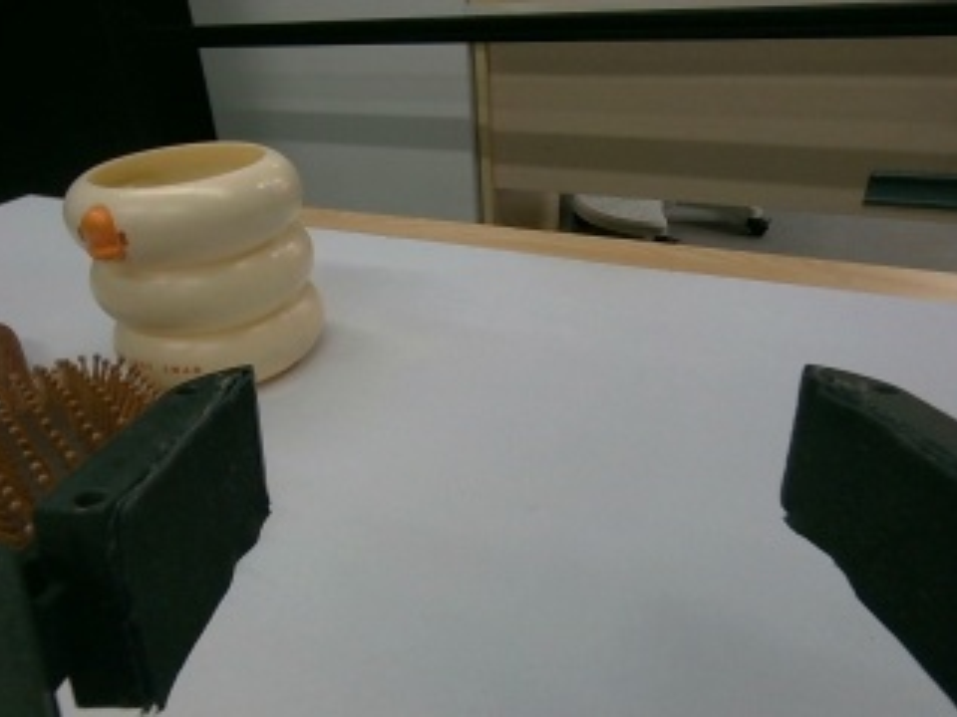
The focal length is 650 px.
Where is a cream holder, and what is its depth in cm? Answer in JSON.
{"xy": [180, 213], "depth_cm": 26.0}
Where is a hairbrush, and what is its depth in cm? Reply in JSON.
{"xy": [1, 452], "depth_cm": 22.8}
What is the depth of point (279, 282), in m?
0.296
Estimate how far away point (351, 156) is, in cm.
160.3
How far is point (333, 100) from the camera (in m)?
1.540
